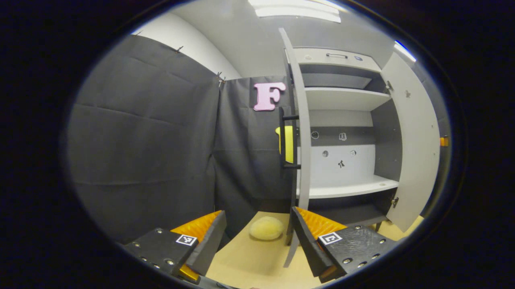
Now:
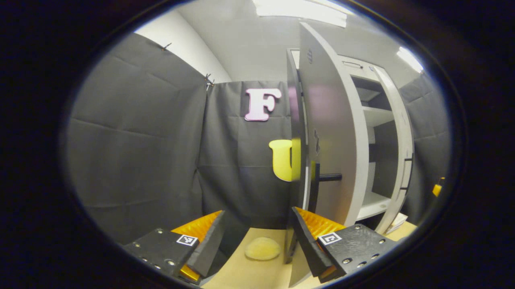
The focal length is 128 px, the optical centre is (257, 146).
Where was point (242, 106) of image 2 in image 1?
[251, 98]
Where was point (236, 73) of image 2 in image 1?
[245, 70]
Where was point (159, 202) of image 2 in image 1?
[176, 179]
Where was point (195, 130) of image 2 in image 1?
[210, 120]
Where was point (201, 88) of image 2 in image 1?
[214, 84]
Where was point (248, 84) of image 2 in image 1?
[255, 80]
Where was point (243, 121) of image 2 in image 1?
[252, 111]
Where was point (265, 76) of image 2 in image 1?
[270, 71]
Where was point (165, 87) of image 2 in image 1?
[183, 83]
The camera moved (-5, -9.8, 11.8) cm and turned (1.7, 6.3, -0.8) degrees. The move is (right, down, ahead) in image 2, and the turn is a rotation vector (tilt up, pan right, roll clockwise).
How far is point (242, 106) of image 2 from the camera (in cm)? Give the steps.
Match in image 1: (251, 98)
Lens distortion: too large to triangulate
Estimated depth ≈ 101.4 cm
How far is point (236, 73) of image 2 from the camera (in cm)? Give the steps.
Match in image 1: (245, 70)
Lens distortion: too large to triangulate
Estimated depth ≈ 274.3 cm
